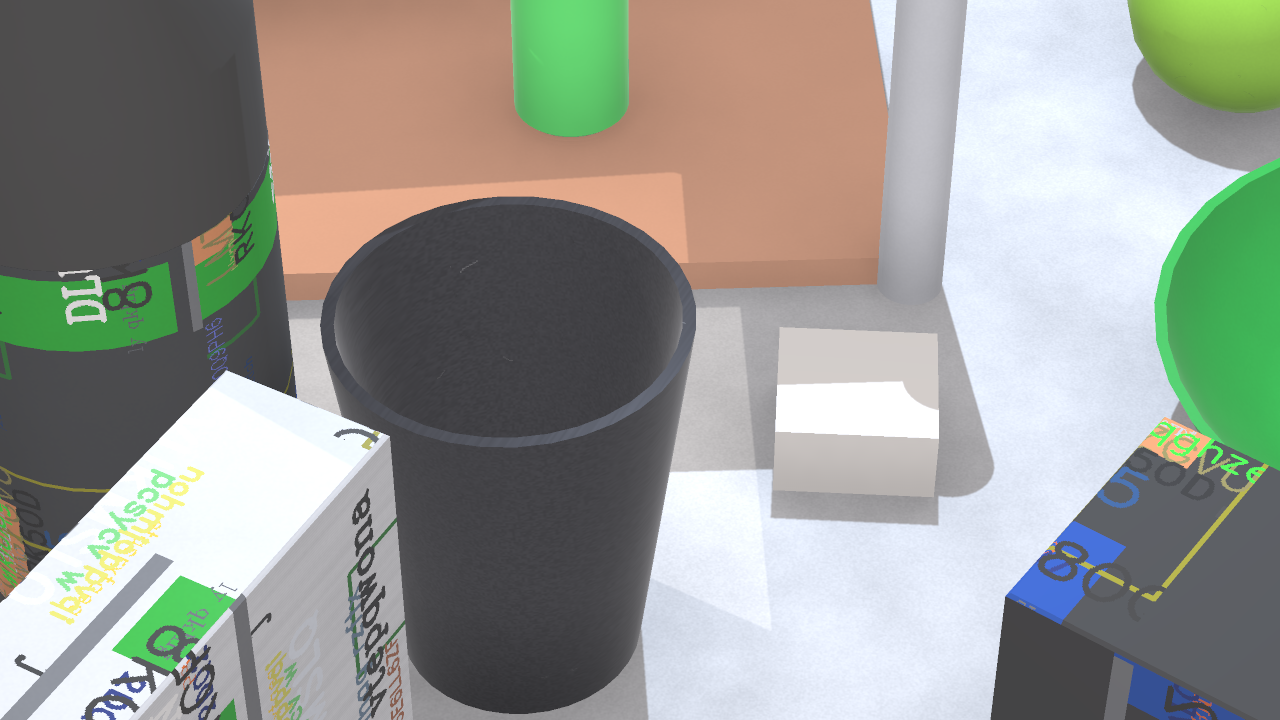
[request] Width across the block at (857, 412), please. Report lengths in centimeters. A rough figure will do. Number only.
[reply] 4
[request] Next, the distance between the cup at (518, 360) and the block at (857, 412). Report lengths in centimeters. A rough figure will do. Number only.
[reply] 9
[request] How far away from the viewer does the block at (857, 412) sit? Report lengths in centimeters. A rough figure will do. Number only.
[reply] 75
